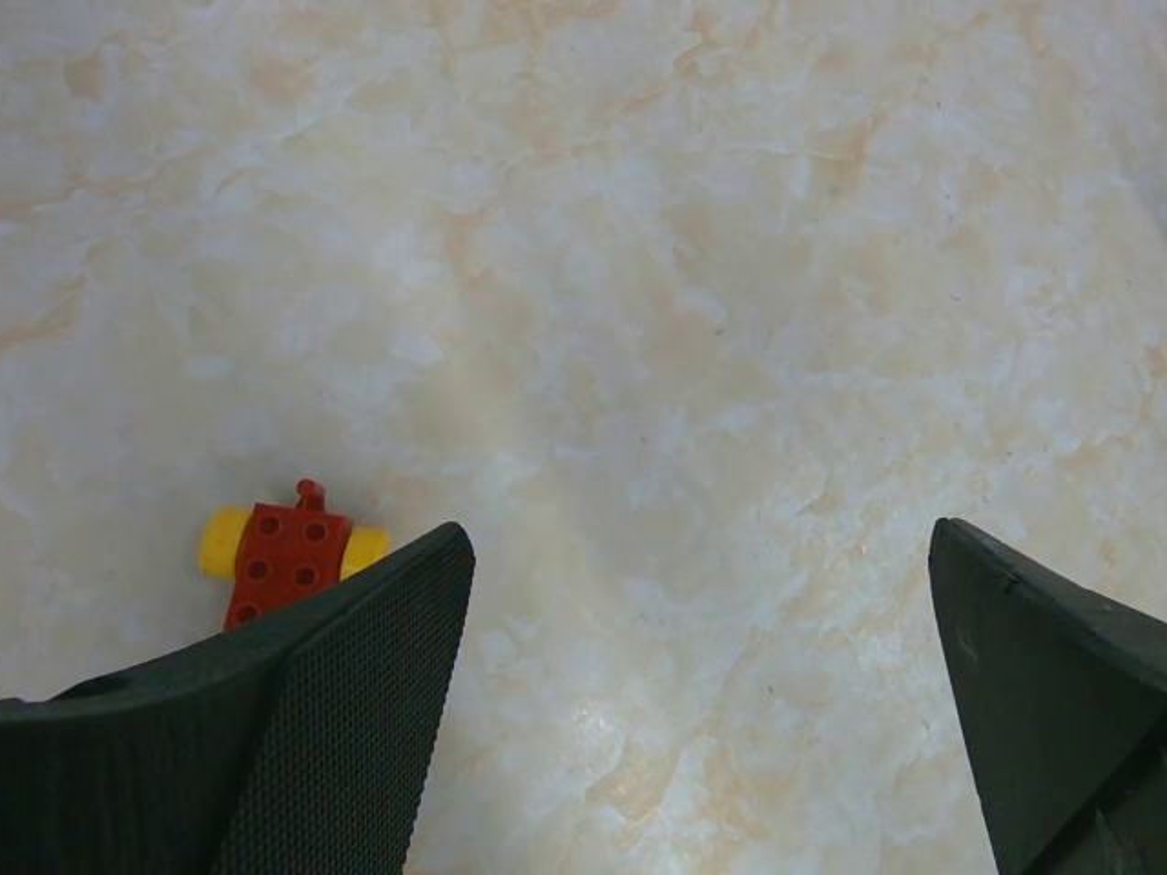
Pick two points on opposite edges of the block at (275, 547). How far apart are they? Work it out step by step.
Actual span: about 5.3 cm
Endpoints: (210, 575), (348, 517)
Span in pixels = sqrt((348 - 210)^2 + (575 - 517)^2) = 150 px
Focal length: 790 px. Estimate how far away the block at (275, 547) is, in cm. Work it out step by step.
Depth = focal length * actual span / span in pixels = 790 * 5.3 / 150 = 27.9 cm
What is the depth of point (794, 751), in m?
0.344
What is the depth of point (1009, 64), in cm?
44.6
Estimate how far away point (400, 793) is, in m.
0.113
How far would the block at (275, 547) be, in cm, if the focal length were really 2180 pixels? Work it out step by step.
Depth = focal length * actual span / span in pixels = 2180 * 5.3 / 150 = 77.0 cm
